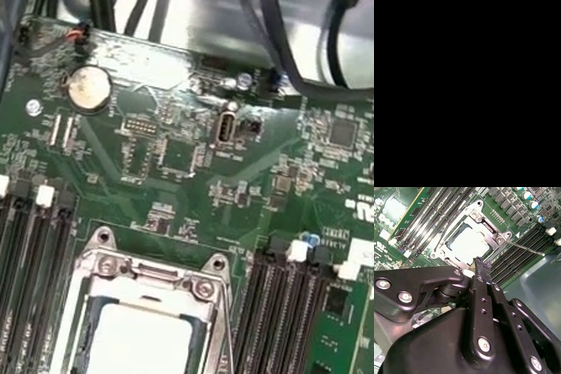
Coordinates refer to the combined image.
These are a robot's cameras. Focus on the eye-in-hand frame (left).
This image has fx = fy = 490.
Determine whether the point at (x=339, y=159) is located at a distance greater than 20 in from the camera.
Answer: No.
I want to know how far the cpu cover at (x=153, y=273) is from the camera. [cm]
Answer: The camera is 22.4 cm from the cpu cover at (x=153, y=273).
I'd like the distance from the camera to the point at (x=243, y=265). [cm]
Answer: That's 23.7 cm.
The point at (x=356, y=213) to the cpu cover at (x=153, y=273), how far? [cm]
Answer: Estimated: 10.2 cm.
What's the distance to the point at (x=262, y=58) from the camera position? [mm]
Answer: Somewhere near 259 mm.
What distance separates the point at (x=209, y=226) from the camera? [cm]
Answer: 23.5 cm from the camera.
